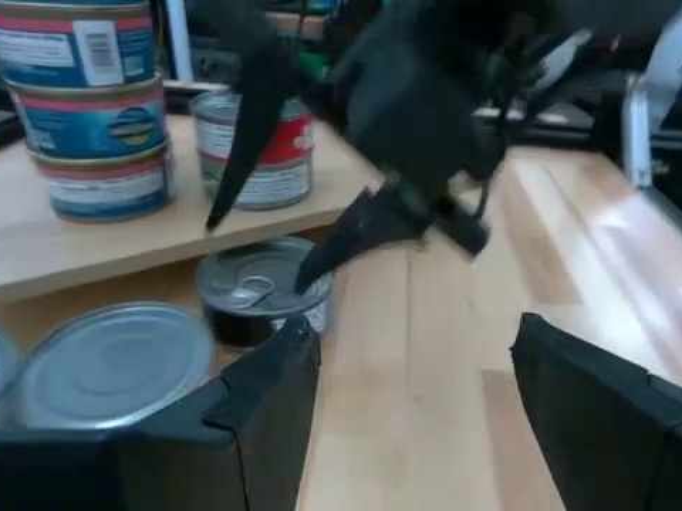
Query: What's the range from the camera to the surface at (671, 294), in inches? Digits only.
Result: 13.5
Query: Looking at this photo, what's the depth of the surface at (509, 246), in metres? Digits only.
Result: 0.400
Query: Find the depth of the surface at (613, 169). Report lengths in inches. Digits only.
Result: 22.8
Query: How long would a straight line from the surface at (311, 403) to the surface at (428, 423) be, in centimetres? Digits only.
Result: 16.2
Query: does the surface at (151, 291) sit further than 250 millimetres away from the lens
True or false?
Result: true
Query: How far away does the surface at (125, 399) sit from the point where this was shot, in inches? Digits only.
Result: 8.3
